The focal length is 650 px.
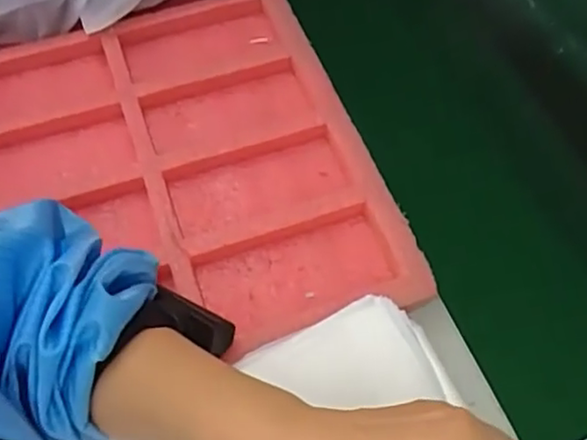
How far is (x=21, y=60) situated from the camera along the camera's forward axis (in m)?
0.581

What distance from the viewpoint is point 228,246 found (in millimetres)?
483

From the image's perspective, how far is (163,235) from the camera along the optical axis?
1.605ft

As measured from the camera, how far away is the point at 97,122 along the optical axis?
55.3 cm

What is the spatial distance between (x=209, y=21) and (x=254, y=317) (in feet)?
1.017

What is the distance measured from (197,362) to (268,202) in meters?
0.180

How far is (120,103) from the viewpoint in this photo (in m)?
0.555

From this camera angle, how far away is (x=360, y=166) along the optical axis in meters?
0.528

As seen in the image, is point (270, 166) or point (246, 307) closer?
point (246, 307)

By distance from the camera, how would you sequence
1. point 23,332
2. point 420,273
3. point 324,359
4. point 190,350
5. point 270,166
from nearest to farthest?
point 23,332 → point 190,350 → point 324,359 → point 420,273 → point 270,166

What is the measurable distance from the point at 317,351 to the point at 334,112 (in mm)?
216

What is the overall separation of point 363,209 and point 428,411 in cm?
21.6

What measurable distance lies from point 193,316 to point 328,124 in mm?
211

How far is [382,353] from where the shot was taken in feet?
1.415

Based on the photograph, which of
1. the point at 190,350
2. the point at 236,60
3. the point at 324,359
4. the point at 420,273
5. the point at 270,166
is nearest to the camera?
the point at 190,350

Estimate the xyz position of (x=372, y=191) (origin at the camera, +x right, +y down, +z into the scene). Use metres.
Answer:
(0.062, -0.022, 0.508)

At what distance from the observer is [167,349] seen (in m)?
0.360

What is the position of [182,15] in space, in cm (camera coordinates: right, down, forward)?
(-10.6, -19.5, 61.2)

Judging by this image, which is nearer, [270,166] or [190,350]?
[190,350]

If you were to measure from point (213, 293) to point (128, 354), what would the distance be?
0.136 meters

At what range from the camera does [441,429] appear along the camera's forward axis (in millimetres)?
295

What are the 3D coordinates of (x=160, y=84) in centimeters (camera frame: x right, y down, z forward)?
(-11.9, -12.1, 57.4)

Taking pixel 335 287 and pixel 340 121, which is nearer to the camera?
pixel 335 287
